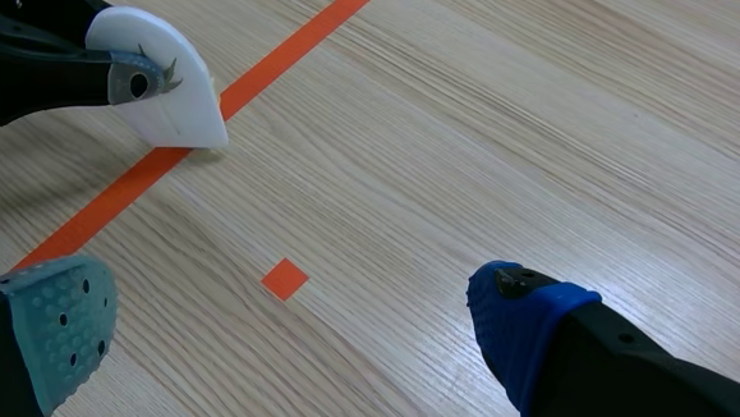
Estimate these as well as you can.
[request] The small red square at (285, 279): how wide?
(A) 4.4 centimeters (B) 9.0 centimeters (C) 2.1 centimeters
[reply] (C)
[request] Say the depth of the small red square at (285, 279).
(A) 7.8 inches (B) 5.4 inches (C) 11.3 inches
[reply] (C)
